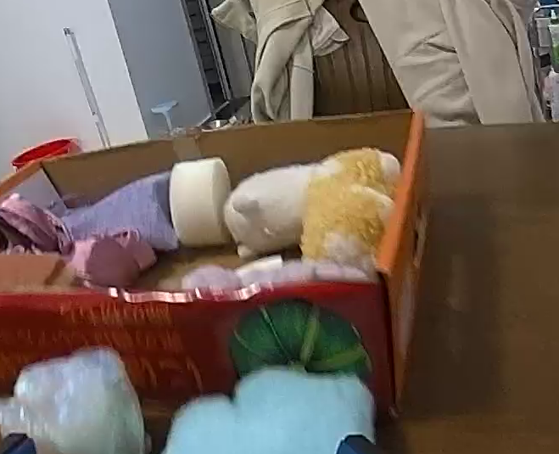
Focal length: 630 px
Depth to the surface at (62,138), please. It's about 301.8cm away.
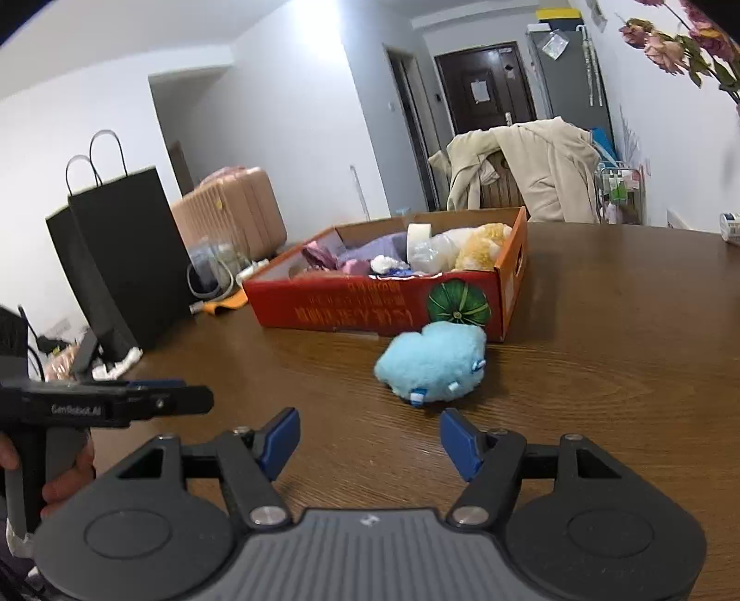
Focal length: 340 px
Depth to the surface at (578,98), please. It's about 183.8cm away.
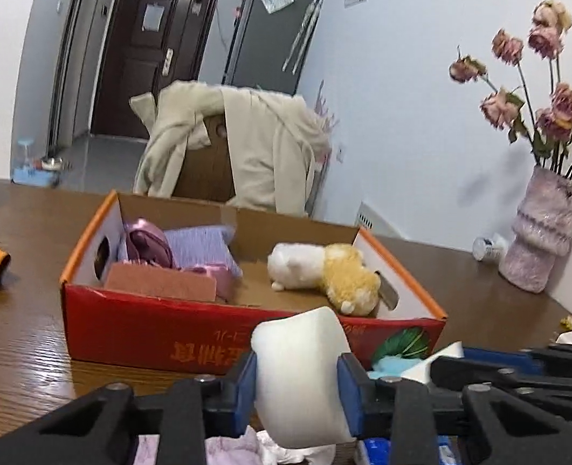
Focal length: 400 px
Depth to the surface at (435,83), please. It's about 122.6cm away.
